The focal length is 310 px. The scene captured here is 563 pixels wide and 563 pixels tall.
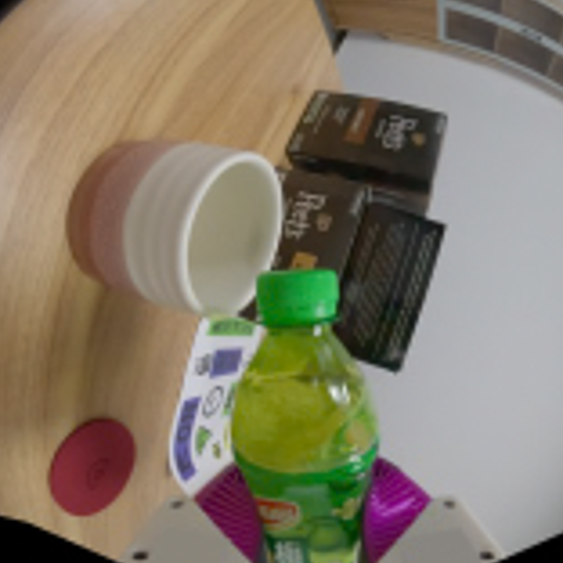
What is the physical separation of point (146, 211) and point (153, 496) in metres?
0.278

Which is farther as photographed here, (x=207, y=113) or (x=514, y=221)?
(x=514, y=221)

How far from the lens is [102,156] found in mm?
130

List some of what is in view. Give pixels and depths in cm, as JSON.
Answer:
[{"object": "green bottle", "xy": [301, 431], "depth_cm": 8.4}, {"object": "white cup", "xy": [185, 221], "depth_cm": 10.0}]

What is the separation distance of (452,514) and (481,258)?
3.175 feet

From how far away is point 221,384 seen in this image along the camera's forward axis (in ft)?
1.053

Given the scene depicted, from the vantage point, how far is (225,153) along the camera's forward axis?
11.3cm

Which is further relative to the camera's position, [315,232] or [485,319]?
[485,319]

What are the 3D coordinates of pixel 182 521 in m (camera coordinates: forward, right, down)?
(0.075, -0.034, 0.074)

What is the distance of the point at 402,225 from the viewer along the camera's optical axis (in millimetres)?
242

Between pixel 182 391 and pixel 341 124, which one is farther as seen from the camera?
pixel 341 124

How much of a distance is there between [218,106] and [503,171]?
104.5 cm

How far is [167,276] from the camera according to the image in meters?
0.109

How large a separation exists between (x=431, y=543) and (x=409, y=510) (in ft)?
0.063

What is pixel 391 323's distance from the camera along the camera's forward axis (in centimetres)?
23.4

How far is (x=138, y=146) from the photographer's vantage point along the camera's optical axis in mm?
128

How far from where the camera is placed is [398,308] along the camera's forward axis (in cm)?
23.4

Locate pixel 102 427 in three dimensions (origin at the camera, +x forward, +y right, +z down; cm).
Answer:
(17.1, -12.4, 9.2)
